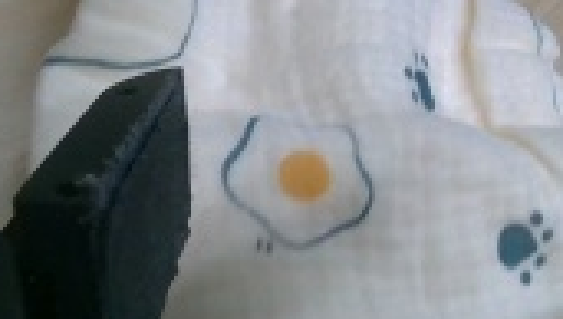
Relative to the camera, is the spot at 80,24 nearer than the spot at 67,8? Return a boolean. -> true
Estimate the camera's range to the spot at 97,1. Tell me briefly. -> It's about 13.8 cm away.
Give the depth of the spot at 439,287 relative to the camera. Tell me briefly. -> Approximately 14.9 cm.
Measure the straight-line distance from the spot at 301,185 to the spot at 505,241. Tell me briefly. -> About 5.1 cm.
